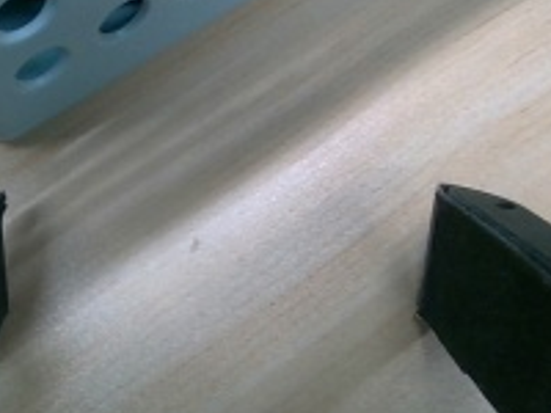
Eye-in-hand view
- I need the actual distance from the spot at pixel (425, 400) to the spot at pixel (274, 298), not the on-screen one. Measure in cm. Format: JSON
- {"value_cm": 3.0}
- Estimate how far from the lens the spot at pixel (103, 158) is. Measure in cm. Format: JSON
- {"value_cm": 10.7}
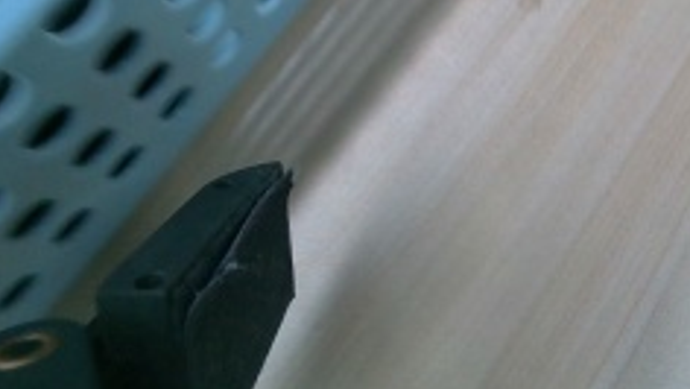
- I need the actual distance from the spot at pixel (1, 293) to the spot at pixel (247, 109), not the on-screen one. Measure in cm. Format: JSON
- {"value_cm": 6.5}
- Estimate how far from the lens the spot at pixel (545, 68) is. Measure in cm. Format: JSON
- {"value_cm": 15.7}
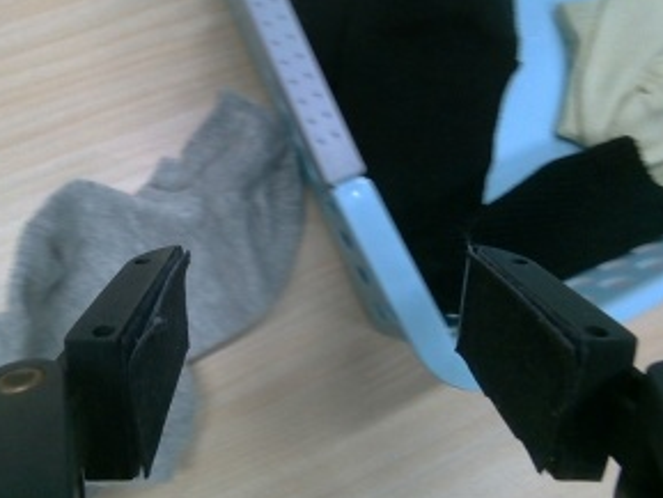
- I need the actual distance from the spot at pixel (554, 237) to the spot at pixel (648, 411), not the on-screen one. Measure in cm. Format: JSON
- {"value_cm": 15.2}
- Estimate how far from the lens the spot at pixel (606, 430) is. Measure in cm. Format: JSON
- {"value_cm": 7.4}
